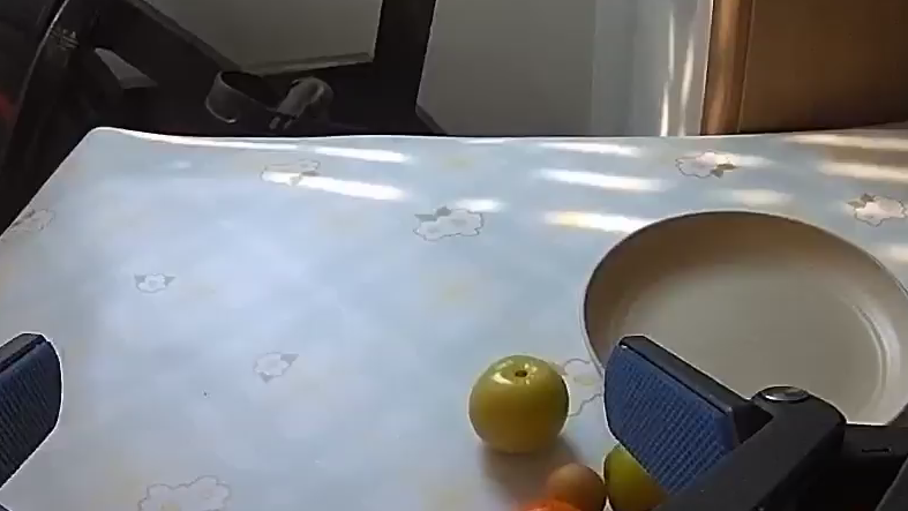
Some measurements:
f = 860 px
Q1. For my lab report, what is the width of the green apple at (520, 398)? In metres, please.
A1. Just about 0.05 m.

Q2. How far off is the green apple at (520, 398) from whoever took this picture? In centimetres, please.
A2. About 37 cm from the camera.

